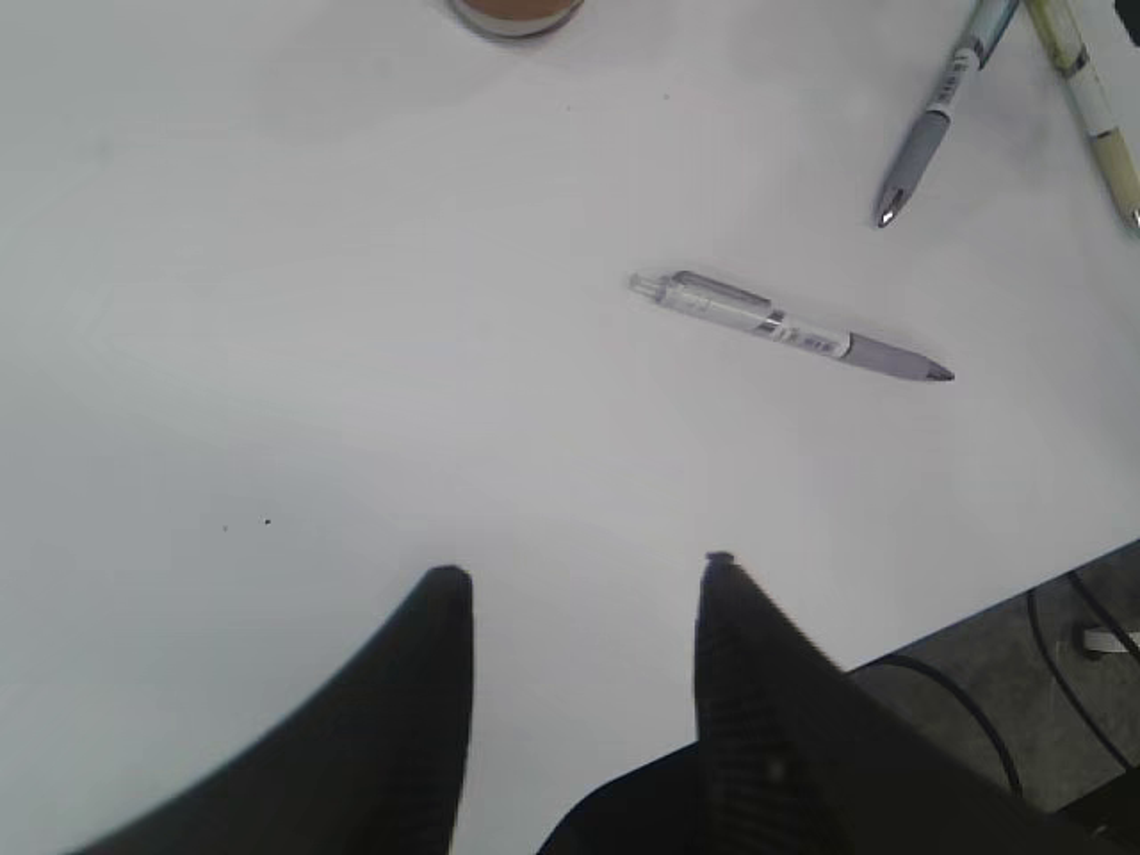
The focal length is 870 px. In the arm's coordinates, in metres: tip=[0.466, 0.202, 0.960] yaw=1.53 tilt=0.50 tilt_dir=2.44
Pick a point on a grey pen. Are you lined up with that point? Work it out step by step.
Grey pen: at (686, 293)
Spot straight below the gripper: (402, 497)
Offset right in the picture ≈ 0.104 m
Offset up in the picture ≈ 0.076 m
Picture right, in the arm's axes = (cos(yaw), sin(yaw)) = (cos(1.53), sin(1.53)) = (0.041, 0.999)
Picture up, in the arm's axes = (-sin(yaw), cos(yaw)) = (-0.999, 0.041)
Move = offset right × picture right + offset up × picture up = 0.104 × (0.041, 0.999) + 0.076 × (-0.999, 0.041) = (-0.072, 0.107) m
New position = tip + move = (0.466, 0.202) + (-0.072, 0.107) = (0.394, 0.309) m
Length of the move = √((-0.072)² + 0.107²) = 0.129 m
Lined up (within 0.02 m)? 0.129 ≥ 0.02, so no
